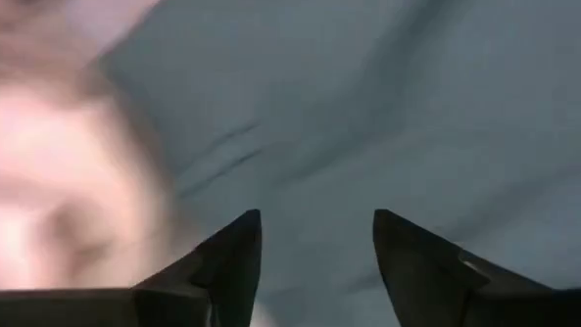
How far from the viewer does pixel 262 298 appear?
0.613ft

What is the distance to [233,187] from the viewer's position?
19.1cm

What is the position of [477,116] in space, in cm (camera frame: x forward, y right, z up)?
(19.0, 11.2, 2.8)

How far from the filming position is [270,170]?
192mm

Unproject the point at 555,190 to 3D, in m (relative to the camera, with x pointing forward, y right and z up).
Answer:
(0.183, 0.153, -0.016)

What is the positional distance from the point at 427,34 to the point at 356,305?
169 millimetres

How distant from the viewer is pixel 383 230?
0.309 ft

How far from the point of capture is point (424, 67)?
194mm

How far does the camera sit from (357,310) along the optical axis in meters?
0.18

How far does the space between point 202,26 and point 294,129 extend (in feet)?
0.29

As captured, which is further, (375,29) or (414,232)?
(375,29)

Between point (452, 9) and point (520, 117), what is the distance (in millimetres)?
78

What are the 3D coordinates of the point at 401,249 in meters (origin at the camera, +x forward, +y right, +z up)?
(0.084, 0.029, -0.023)

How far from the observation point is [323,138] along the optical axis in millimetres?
192

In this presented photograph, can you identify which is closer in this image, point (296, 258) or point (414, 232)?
point (414, 232)

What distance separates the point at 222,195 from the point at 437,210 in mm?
128

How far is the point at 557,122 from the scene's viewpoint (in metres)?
0.19

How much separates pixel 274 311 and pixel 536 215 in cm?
16.3

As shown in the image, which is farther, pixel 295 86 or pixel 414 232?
pixel 295 86

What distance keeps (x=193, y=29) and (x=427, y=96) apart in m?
0.15

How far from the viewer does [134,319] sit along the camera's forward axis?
0.116 ft
